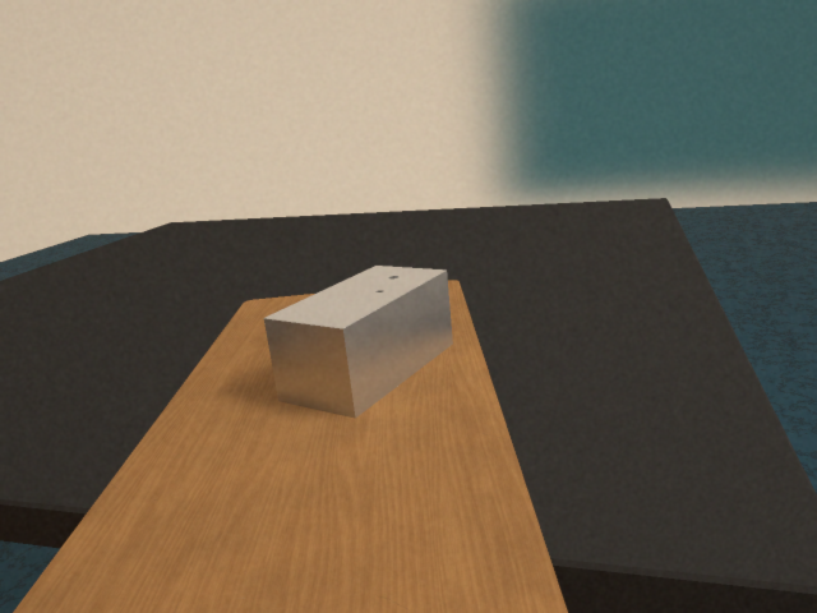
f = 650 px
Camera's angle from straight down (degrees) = 72
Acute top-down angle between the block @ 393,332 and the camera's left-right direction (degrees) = 58
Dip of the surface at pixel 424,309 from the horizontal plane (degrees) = 90
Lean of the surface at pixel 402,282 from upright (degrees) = 89
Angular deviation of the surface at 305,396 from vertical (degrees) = 0
